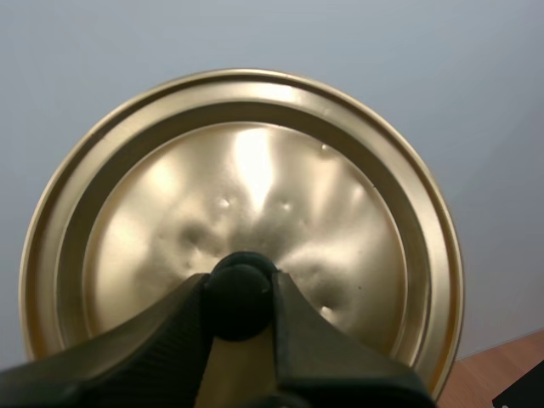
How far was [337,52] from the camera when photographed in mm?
430

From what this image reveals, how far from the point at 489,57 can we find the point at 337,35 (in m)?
0.228

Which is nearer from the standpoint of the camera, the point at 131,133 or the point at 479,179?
the point at 131,133

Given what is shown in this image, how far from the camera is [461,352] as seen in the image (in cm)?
65.3

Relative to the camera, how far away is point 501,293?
617 millimetres

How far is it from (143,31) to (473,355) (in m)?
0.800

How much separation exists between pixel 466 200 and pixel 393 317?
0.472 meters

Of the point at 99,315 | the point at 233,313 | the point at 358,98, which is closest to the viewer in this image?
the point at 233,313

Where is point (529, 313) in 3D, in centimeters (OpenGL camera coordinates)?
(49.6, -21.7, -64.6)

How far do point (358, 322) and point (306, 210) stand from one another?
2.15 inches

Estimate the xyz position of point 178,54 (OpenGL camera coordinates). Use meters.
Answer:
(-0.122, 0.182, -0.403)

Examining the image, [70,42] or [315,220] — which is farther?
[70,42]

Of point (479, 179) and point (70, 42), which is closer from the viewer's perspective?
point (70, 42)

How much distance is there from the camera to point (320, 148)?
156 millimetres

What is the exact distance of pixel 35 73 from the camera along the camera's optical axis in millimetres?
383

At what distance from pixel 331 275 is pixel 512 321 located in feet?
2.280

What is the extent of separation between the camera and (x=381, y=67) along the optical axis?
1.458 feet

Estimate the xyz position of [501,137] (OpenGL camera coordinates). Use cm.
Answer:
(34.8, 10.3, -51.1)

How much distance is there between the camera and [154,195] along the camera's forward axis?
156 millimetres

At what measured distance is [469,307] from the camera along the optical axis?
24.24 inches

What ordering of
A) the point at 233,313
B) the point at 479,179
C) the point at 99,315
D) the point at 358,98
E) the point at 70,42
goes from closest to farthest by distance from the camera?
the point at 233,313, the point at 99,315, the point at 70,42, the point at 358,98, the point at 479,179

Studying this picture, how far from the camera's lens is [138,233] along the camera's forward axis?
154 millimetres

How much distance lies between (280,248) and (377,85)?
0.377 m
